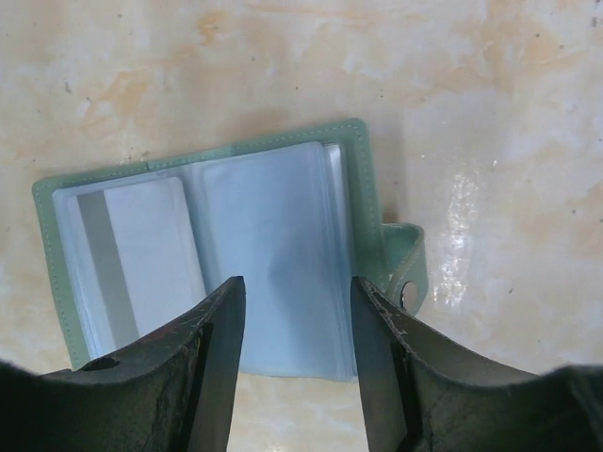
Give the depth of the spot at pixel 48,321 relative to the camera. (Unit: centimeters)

About 20.4 cm

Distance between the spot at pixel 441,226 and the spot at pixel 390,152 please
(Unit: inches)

About 1.6 in

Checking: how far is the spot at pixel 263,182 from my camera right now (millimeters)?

About 163 mm

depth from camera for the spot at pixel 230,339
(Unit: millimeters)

About 115 mm

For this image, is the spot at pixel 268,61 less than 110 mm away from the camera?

No

